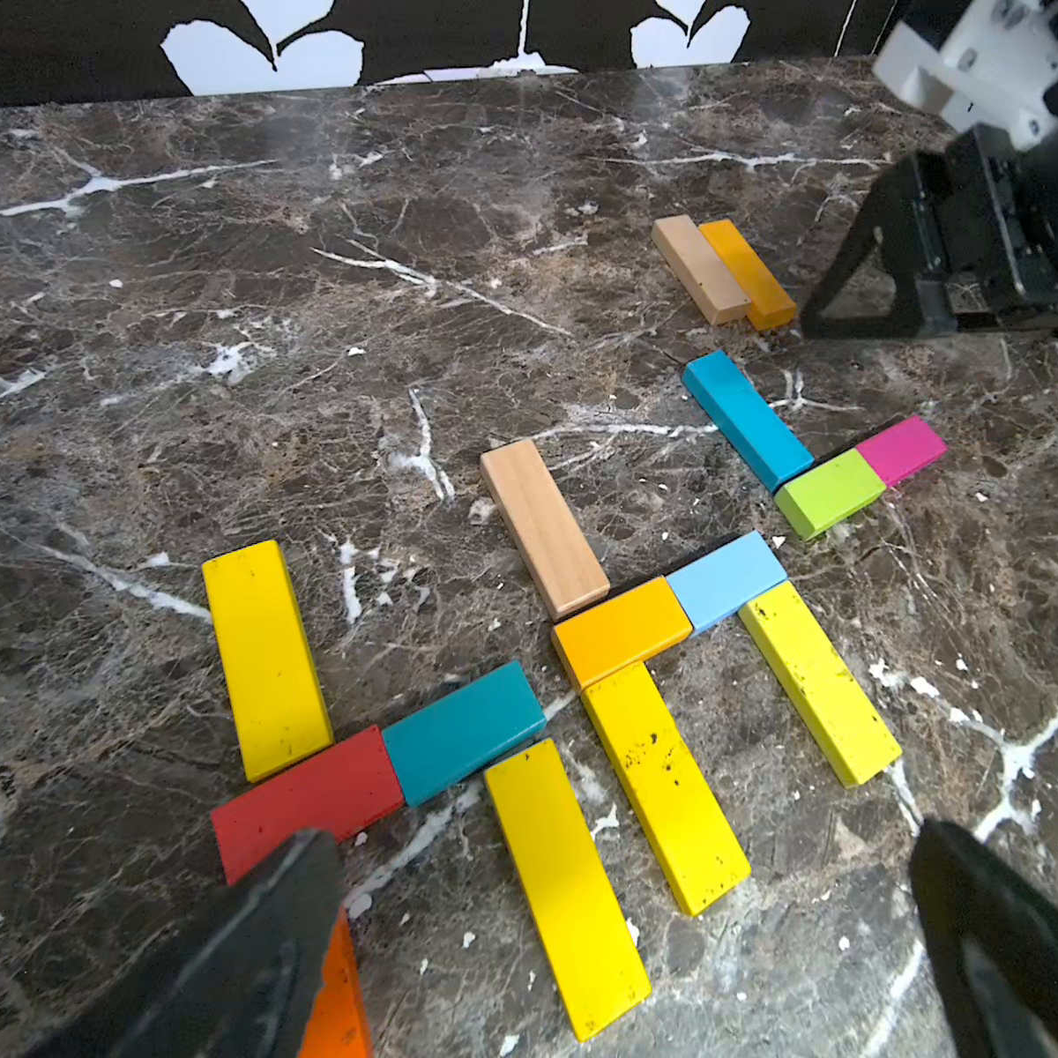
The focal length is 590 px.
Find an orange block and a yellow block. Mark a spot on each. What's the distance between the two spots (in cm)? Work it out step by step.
Orange block: pixel (334, 1019), depth ≈ 19.1 cm
Yellow block: pixel (592, 960), depth ≈ 21.1 cm
Gap across the image ≈ 8.3 cm
Depth gap = 21.1 - 19.1 = 2.0 cm
Total distance = sqrt(gap across the image^2 + depth gap^2) = sqrt(8.3^2 + 2.0^2) = 8.5 cm
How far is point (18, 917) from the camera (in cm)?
19.9
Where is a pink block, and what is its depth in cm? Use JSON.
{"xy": [905, 450], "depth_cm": 36.4}
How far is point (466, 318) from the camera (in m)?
0.367
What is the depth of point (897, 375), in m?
0.418
